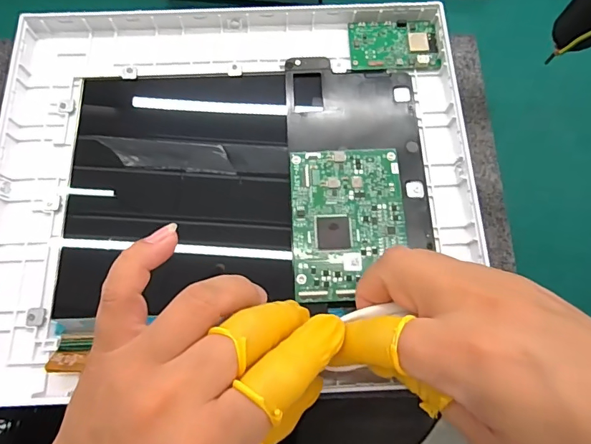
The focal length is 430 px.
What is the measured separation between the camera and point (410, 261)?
0.198 metres

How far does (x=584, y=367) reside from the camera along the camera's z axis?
16.5 cm

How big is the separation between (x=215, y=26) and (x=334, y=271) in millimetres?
198

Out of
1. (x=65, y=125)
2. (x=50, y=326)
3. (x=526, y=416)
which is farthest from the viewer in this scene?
(x=65, y=125)

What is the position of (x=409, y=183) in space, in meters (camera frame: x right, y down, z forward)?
(0.075, -0.027, 0.279)

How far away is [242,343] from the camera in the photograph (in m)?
0.176

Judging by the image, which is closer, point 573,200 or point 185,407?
point 185,407

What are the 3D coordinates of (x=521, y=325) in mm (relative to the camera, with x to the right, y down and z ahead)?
(88, 39, 171)

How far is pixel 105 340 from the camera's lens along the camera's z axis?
0.185 m

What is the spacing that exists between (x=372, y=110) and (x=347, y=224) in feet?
0.281

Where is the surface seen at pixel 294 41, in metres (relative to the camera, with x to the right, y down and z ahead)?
(0.000, -0.135, 0.304)

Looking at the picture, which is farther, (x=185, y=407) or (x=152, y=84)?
(x=152, y=84)

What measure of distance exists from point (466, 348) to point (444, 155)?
15.1 centimetres

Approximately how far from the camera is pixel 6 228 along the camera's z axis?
28.3cm

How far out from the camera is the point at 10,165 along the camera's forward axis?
27.9 cm

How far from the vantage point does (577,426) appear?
160 millimetres

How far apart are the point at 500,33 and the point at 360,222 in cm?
20.4

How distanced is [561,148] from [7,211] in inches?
15.12

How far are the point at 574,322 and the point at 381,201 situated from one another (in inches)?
4.76

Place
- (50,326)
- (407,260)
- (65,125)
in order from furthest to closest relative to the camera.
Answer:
1. (65,125)
2. (50,326)
3. (407,260)

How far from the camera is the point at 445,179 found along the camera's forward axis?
0.281m

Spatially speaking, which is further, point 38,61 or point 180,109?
point 180,109

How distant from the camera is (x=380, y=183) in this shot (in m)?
0.272
